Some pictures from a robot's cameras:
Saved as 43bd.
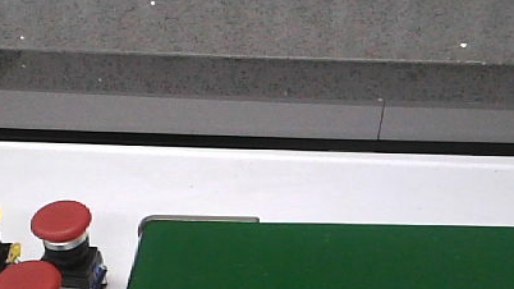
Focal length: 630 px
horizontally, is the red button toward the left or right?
Left

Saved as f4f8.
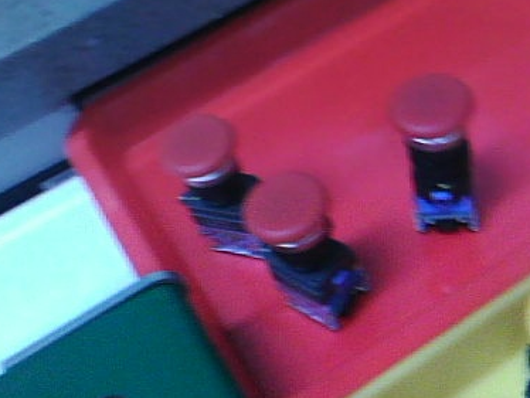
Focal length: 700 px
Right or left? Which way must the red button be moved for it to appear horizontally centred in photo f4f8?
Left

